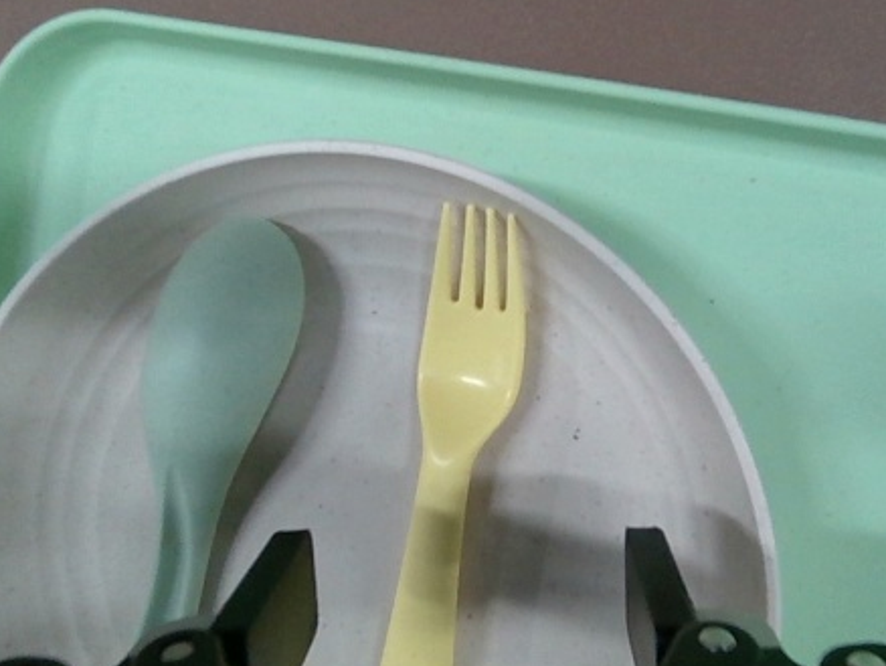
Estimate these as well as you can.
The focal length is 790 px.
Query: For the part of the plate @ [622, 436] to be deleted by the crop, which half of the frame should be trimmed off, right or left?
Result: Right
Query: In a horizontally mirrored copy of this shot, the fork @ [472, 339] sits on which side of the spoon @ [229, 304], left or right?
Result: Left
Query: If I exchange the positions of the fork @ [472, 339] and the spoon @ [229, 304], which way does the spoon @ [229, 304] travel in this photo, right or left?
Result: Right
